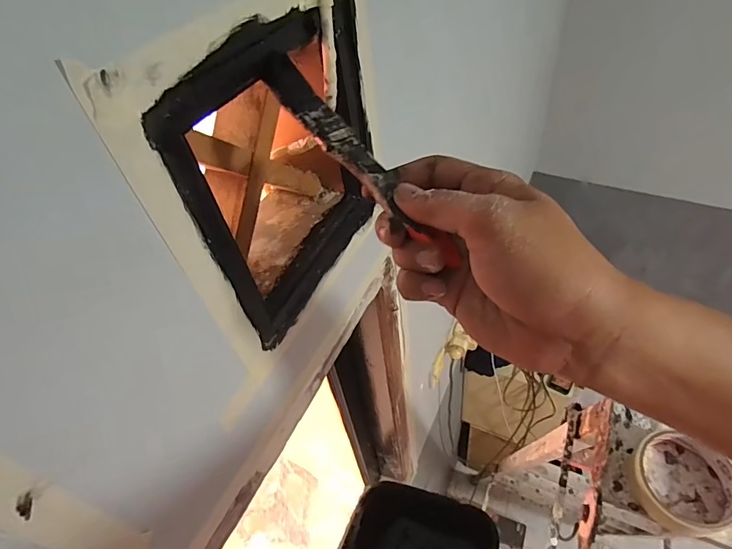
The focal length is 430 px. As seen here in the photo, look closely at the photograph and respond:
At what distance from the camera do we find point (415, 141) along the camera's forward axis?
62.4 cm

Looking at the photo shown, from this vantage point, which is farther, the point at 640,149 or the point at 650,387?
the point at 640,149

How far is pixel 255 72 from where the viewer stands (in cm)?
28.0

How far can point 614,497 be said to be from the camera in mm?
387

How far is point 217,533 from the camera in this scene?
1.216ft

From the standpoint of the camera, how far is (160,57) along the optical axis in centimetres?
21.0

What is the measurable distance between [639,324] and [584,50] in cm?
181.2

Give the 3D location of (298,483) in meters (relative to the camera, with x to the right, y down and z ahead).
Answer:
(-0.309, 0.968, 2.021)

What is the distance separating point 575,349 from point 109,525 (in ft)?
0.916

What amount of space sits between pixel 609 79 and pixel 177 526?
6.331 feet

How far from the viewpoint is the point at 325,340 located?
0.464 meters

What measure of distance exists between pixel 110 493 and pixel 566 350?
0.263 metres

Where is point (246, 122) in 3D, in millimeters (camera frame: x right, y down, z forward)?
(-96, -122, 353)

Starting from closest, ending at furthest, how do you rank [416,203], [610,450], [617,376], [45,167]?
[617,376] < [416,203] < [45,167] < [610,450]

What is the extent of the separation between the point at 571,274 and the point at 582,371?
5.2cm

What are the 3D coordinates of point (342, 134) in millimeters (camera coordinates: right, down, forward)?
(-14, -85, 264)

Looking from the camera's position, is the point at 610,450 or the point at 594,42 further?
the point at 594,42

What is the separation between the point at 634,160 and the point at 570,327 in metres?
1.958

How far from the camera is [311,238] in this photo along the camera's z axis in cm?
41.0

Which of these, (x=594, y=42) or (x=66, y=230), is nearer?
(x=66, y=230)

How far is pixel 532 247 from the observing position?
188mm

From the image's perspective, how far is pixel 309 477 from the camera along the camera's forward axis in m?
2.070

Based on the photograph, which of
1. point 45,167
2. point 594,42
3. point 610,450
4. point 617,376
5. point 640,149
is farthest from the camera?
point 640,149
